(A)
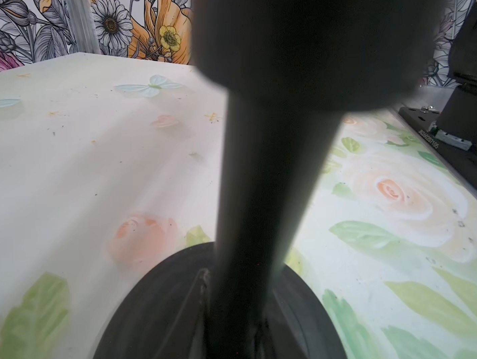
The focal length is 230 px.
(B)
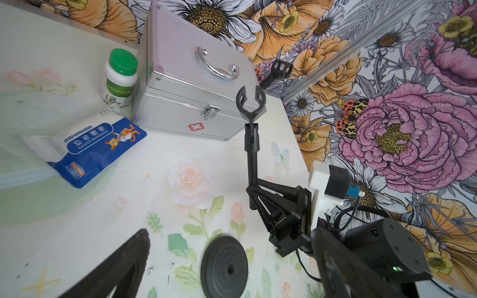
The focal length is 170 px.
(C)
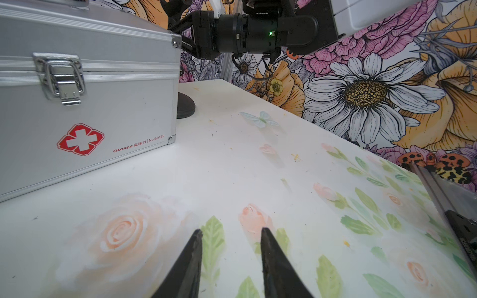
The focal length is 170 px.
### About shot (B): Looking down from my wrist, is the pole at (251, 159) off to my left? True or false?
false

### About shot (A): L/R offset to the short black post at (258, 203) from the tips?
It's 0.4 cm right.

